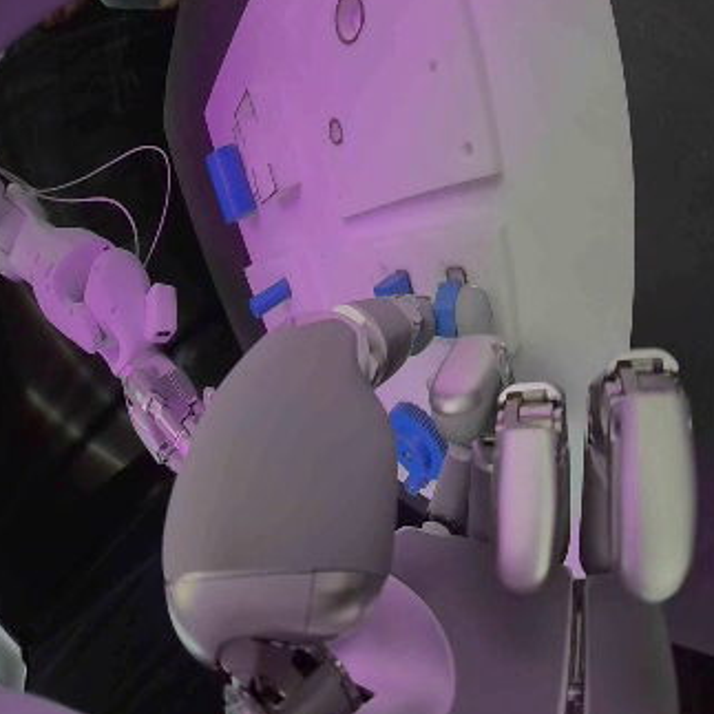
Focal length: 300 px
> Report the point-to-point distance between the point at (498, 142) and the small blue peg seen at (449, 301). Answer in centimetres. Just the number.
5.8
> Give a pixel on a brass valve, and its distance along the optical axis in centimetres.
not visible
> Locate a blue gear and estimate the distance from the camera (centimetres).
(410, 445), 22.6 cm
> What is the depth value of the point at (394, 268), in centimetres? Just the number.
16.3
